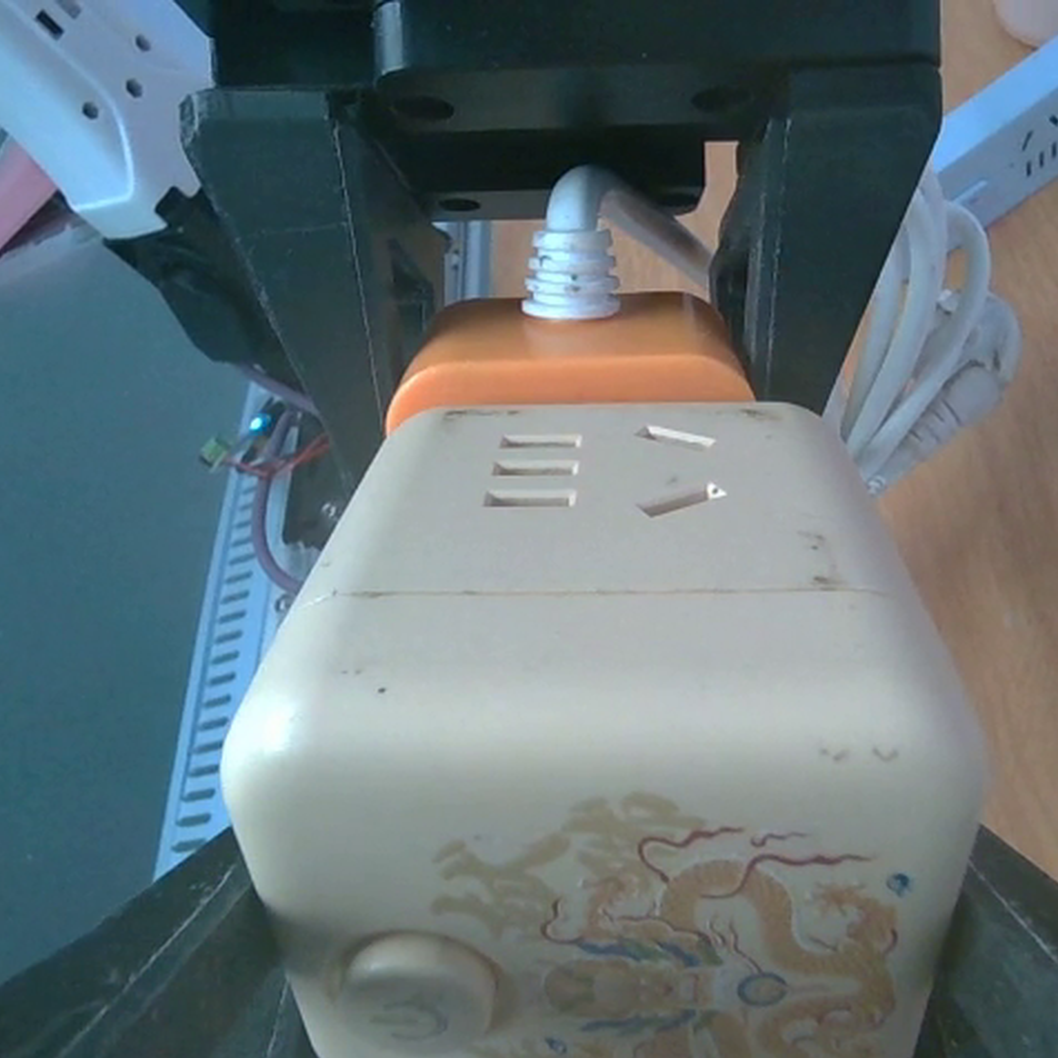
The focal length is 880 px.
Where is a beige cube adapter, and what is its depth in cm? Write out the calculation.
Pixel: (605, 754)
Edges: (232, 735), (981, 735)
Size in pixels = 981 − 232 = 749 px
True size ≈ 5.4 cm
Distance from the camera = focal length × true size ÷ size in pixels = 880 × 5.4 ÷ 749 = 6.3 cm
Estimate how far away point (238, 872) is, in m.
0.069
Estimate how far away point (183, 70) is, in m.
0.331
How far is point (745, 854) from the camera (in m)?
0.064
